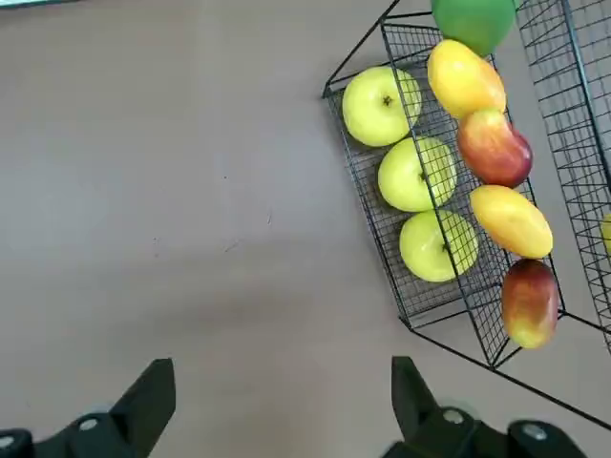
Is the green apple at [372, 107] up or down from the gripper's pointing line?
up

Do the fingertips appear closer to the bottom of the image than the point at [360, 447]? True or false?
false

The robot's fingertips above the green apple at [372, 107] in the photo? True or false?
false

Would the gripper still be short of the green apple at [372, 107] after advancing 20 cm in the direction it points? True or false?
true

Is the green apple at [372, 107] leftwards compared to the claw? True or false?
false

